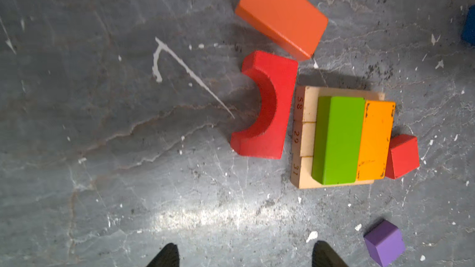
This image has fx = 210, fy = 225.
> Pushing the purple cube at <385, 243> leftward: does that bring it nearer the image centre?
yes
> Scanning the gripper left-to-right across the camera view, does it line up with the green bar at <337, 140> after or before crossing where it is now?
after
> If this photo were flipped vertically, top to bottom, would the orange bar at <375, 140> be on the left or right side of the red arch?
right
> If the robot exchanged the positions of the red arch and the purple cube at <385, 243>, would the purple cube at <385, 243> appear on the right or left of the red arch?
left
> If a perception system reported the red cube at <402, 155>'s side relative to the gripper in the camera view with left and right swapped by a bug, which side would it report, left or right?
left
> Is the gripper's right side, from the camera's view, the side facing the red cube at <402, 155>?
yes
